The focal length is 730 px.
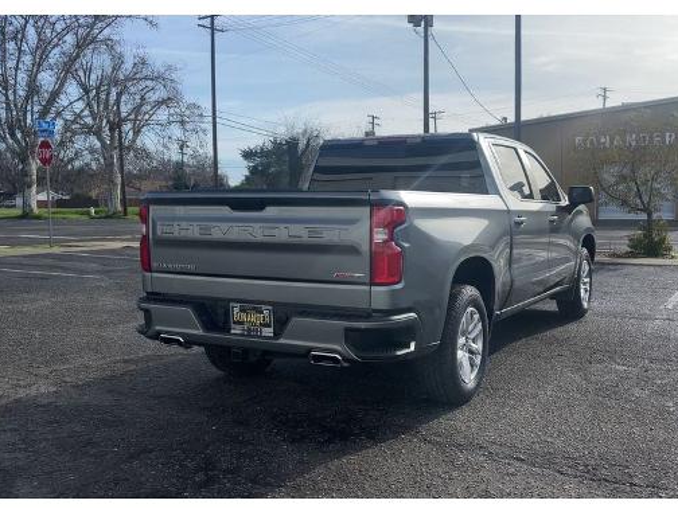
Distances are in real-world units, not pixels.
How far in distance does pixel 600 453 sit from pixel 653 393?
4.66 ft

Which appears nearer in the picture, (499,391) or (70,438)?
(70,438)

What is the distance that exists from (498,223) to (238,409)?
7.71 feet

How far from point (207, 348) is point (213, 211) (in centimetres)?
137

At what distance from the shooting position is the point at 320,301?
432 cm

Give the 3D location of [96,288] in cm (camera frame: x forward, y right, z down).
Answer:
(1142, -376, 53)

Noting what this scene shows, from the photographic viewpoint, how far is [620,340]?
6992 millimetres

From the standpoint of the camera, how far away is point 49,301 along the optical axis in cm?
1000

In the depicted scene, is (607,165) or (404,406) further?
(607,165)

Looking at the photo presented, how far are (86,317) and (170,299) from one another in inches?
167

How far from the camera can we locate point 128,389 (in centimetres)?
555

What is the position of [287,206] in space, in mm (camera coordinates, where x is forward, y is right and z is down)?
(4376, -310, -286)

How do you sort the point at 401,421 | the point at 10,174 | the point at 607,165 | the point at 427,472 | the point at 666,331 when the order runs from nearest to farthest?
the point at 427,472, the point at 401,421, the point at 666,331, the point at 607,165, the point at 10,174

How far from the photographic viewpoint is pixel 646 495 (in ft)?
11.3

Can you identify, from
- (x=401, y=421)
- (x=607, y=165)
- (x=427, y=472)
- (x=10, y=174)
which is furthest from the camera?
(x=10, y=174)

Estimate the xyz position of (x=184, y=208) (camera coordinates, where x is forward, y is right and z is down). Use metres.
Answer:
(4.81, -1.01, -0.30)

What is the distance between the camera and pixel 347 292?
424cm

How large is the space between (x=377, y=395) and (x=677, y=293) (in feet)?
22.3

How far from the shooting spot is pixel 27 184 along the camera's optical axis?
4580cm

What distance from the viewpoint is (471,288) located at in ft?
16.5

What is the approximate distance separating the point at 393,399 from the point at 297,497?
5.56 feet

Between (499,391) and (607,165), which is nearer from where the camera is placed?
(499,391)

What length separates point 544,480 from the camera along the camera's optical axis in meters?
3.64
